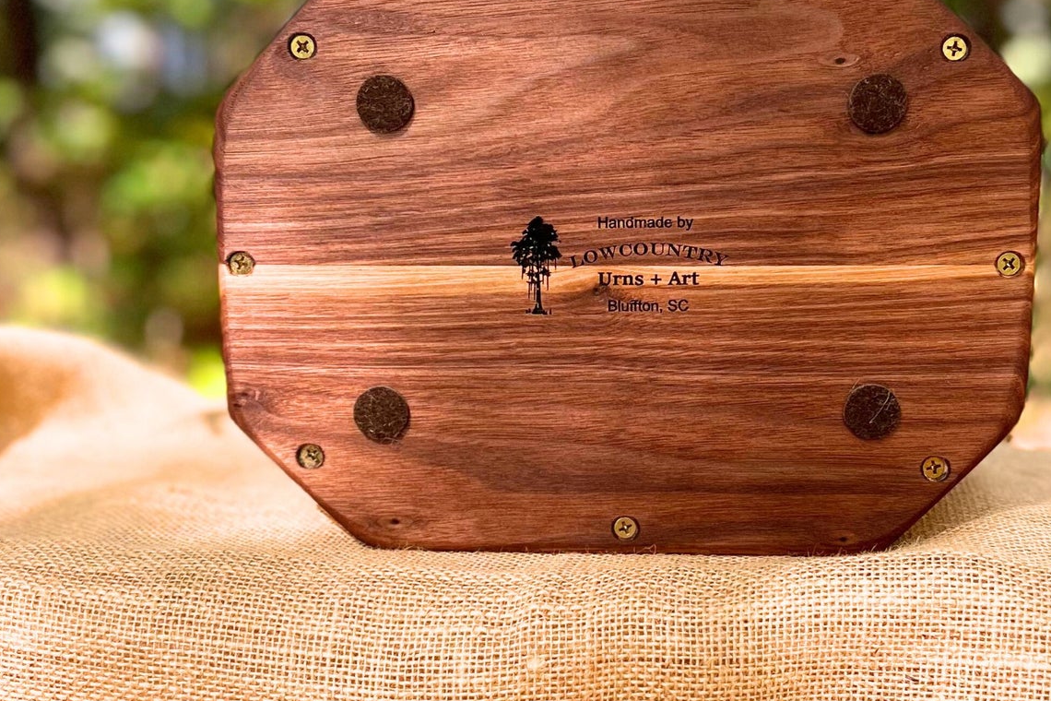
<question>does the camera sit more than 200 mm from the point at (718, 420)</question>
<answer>Yep.</answer>
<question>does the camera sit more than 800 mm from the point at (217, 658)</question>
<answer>Nope.</answer>
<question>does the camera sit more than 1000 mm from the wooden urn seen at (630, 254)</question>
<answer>Nope.</answer>
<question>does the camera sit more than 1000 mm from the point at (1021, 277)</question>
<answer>Nope.</answer>
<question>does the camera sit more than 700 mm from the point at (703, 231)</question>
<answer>Nope.</answer>
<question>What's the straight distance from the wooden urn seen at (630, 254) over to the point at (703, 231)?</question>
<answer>2 cm.</answer>
